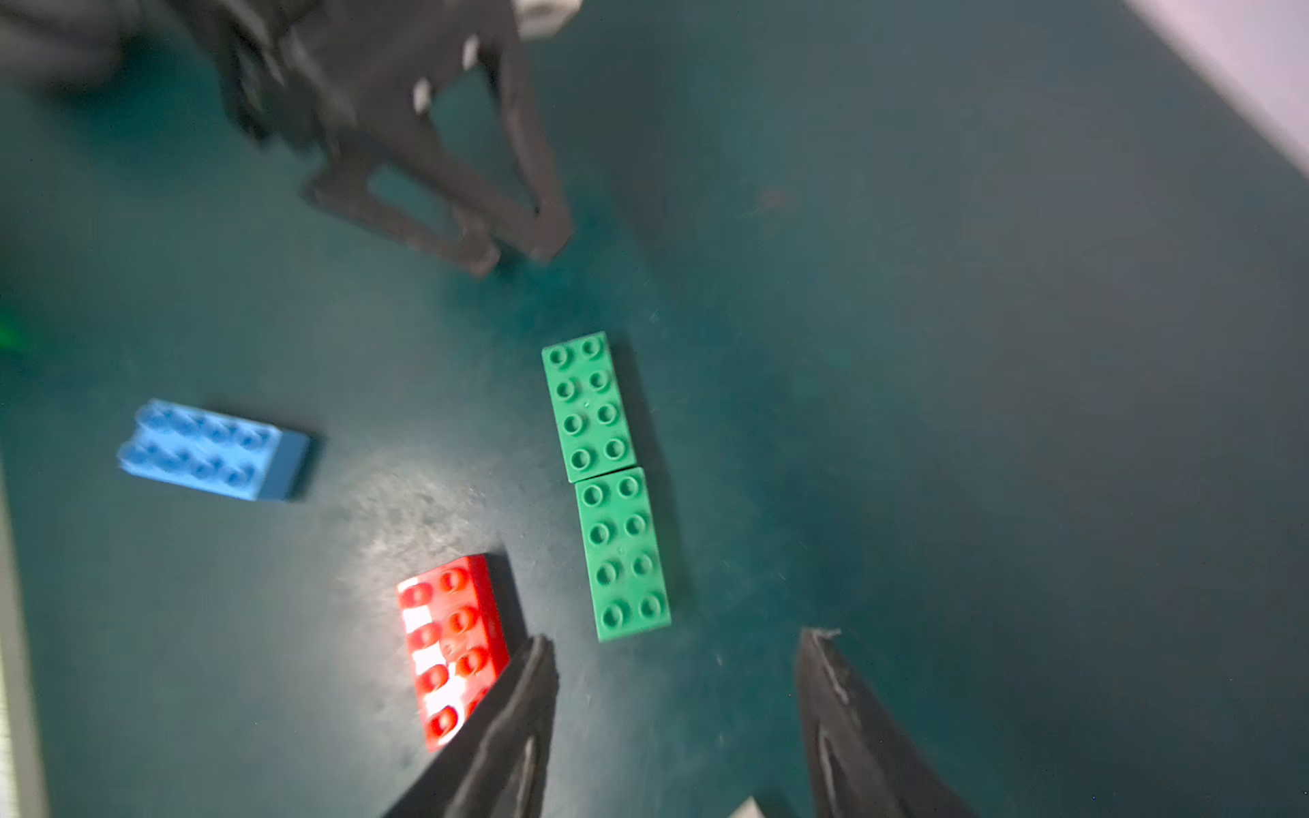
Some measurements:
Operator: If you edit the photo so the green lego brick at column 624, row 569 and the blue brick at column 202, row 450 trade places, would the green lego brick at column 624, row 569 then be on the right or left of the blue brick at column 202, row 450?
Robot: left
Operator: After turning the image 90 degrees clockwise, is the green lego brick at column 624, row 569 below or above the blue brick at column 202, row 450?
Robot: below
